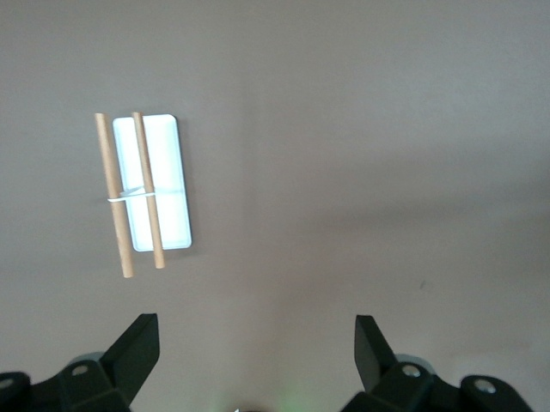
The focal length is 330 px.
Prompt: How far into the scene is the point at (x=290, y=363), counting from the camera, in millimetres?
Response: 690mm

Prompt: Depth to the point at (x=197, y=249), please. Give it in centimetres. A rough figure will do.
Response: 63cm

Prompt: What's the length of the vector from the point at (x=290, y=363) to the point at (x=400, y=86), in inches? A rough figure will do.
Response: 23in

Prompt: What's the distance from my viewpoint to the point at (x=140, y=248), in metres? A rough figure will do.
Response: 0.62m

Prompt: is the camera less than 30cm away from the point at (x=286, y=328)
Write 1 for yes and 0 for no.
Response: 0

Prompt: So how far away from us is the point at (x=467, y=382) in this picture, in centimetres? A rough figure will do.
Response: 10cm

